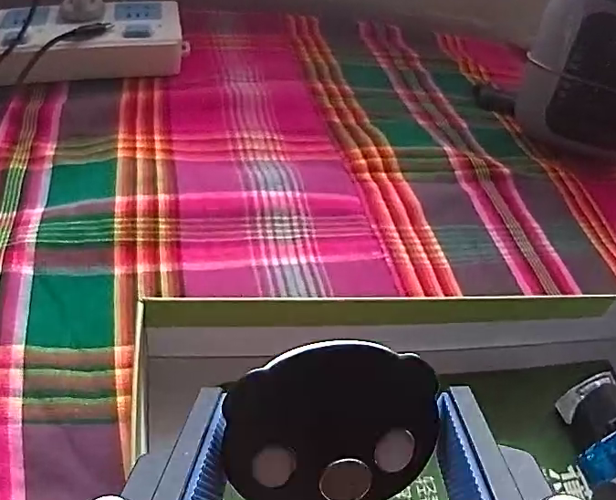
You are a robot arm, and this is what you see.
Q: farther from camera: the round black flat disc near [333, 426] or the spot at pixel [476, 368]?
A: spot at pixel [476, 368]
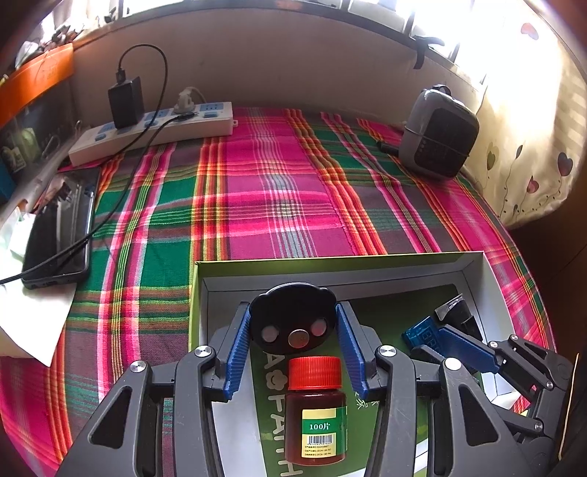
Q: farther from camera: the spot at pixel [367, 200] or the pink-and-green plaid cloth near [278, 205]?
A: spot at pixel [367, 200]
